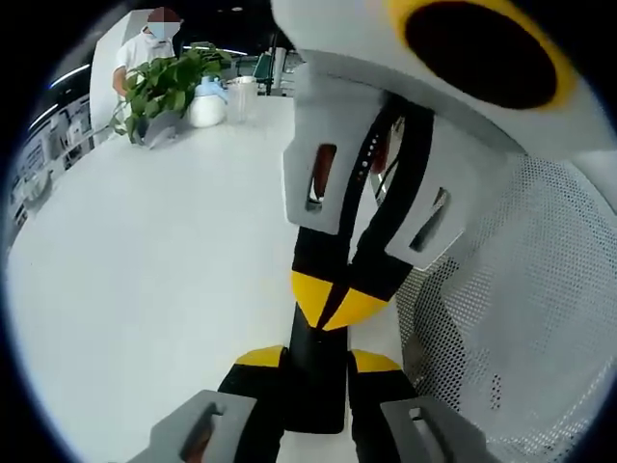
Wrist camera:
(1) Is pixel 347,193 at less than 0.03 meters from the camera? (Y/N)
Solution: N
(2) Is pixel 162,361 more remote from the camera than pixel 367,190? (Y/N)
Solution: N
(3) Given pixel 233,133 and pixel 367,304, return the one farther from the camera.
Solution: Pixel 233,133
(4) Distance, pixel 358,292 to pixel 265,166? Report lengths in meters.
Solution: Approx. 0.274 meters
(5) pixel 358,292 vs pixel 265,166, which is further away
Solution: Pixel 265,166
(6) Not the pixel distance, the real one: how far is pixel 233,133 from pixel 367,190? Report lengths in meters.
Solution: Approx. 0.353 meters
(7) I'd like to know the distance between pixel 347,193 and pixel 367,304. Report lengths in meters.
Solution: Approx. 0.055 meters
